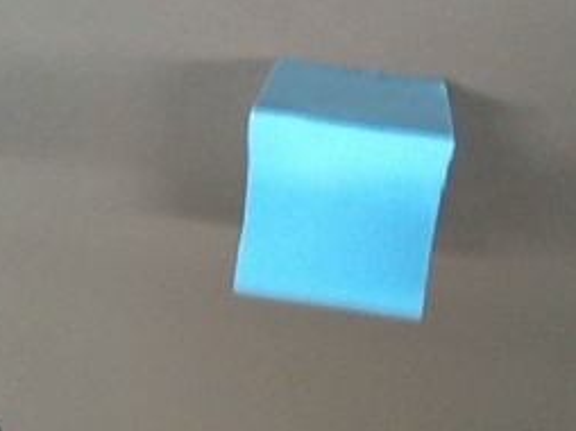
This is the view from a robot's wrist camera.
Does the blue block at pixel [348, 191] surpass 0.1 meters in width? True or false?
False.
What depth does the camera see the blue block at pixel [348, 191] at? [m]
Close to 0.261 meters.
